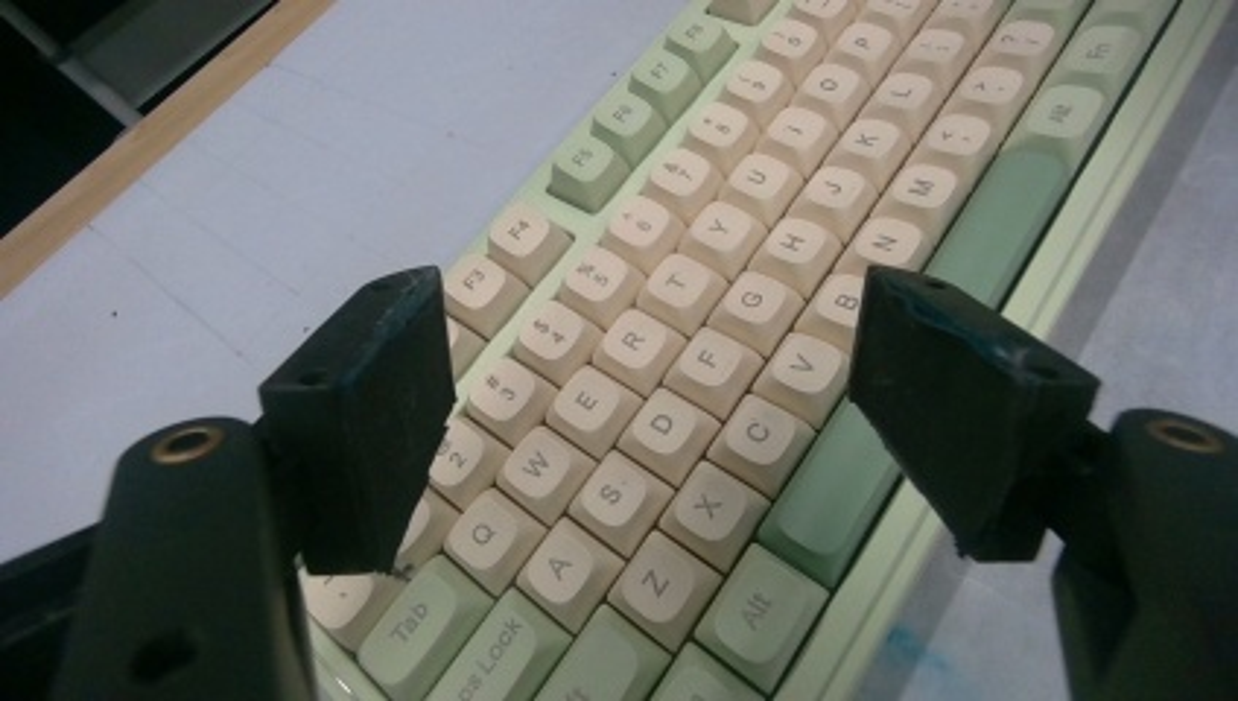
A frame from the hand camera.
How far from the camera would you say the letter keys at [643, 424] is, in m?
Approx. 0.144 m.
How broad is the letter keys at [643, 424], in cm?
Approx. 1.6 cm.
